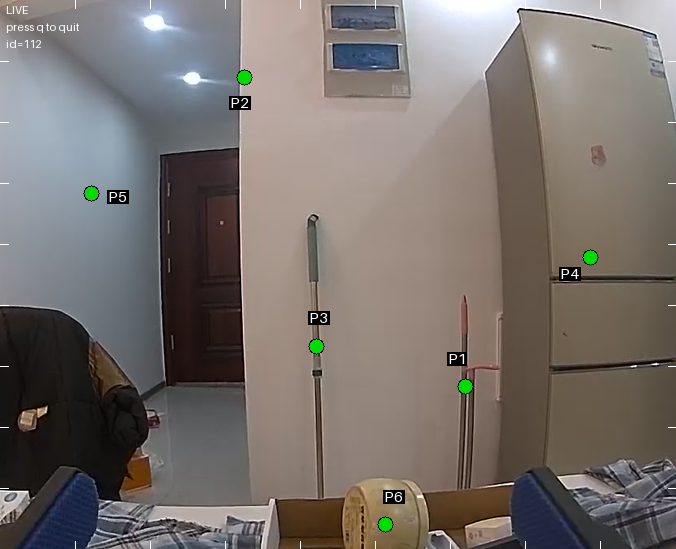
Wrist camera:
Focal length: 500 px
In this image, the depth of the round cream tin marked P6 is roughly 0.3 metres.
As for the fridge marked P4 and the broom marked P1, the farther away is the broom.
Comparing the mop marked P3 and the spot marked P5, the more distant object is the spot marked P5.
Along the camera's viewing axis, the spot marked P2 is 1.8 metres out.
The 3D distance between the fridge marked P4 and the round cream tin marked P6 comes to 1.2 metres.
